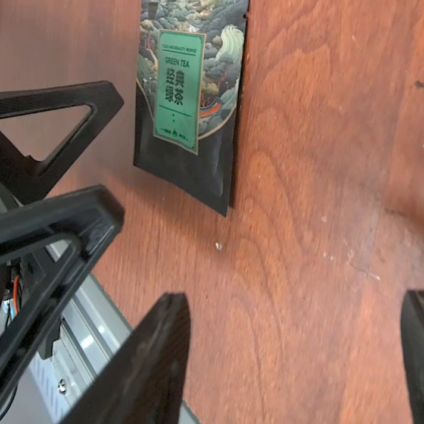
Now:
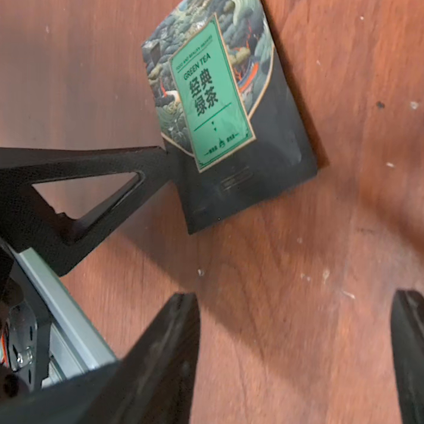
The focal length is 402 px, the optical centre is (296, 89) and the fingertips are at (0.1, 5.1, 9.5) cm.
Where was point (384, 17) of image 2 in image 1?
out of view
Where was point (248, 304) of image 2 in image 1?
[267, 279]
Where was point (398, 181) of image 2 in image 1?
out of view
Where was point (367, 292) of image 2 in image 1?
[394, 275]
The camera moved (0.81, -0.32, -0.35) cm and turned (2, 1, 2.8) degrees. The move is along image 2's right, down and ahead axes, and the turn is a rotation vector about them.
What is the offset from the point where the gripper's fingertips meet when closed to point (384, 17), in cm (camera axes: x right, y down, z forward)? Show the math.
Match in image 1: out of view, so can't triangulate
Depth ≈ 11.6 cm
Right of the camera ≈ 2.6 cm
Down from the camera ≈ -1.9 cm
Offset = (right, down, depth) - fingertips = (2.6, -1.9, 11.6) - (0.1, 5.1, 9.5) = (2.5, -7.0, 2.1) cm
Between the fingers? no
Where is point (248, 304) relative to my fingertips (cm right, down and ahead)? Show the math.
Match in image 1: (267, 279)
Lens distortion: small
Without the rotation = (267, 279) rotated by (-2, -1, -2.8) degrees = (269, 298)
Shift in x = 269 - 248 = 21 px
Pixels from centre = 269 - 296 = -27 px
Depth = (focal length · move right - pixels from centre · move ahead) / shift = (402 · 0.81 - (-27) · (-0.35)) / 21 = (325.62 - 9.45) / 21 = 316.17 / 21 = 15.1 cm
Right of the camera ≈ -1.8 cm
Down from the camera ≈ 7.6 cm
Offset = (right, down, depth) - fingertips = (-1.8, 7.6, 15.1) - (0.1, 5.1, 9.5) = (-1.9, 2.5, 5.6) cm
Between the fingers? no
